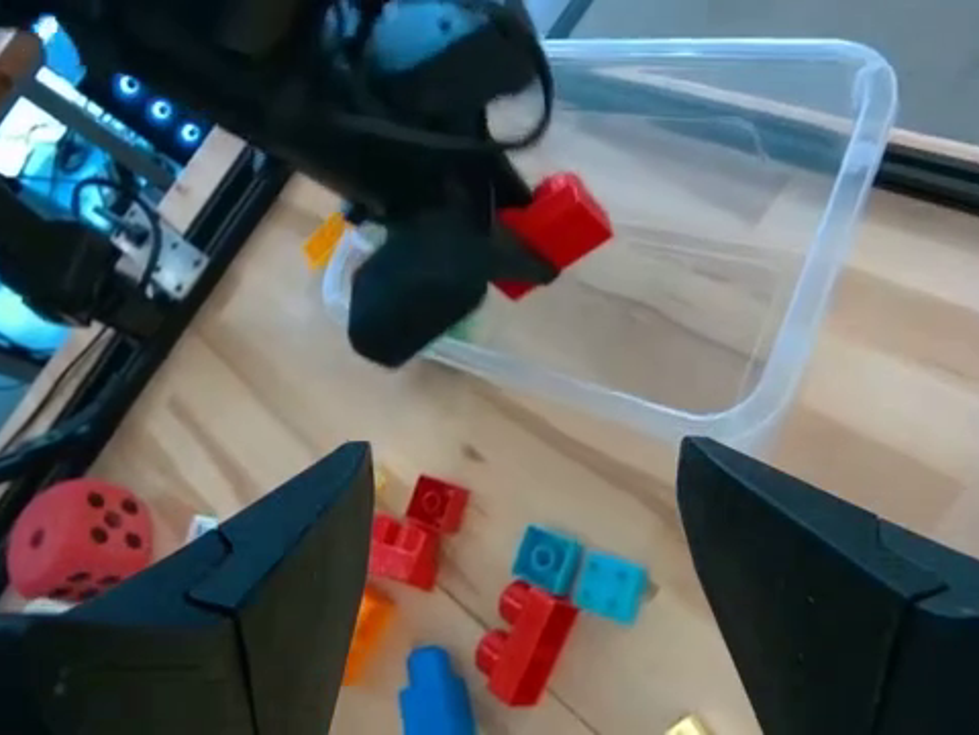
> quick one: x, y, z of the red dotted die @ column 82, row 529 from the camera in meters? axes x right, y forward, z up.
(-0.320, 0.539, -0.134)
